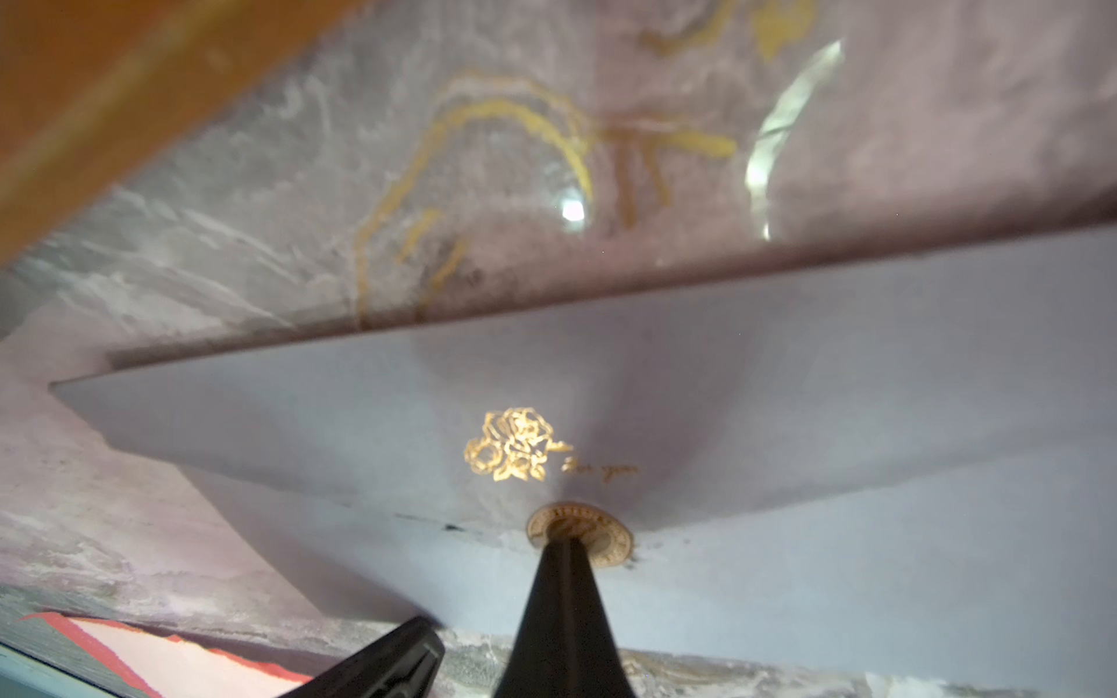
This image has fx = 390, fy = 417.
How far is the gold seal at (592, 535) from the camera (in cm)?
8.7
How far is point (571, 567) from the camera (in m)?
0.082
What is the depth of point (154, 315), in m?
0.079
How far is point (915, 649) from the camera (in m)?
0.093
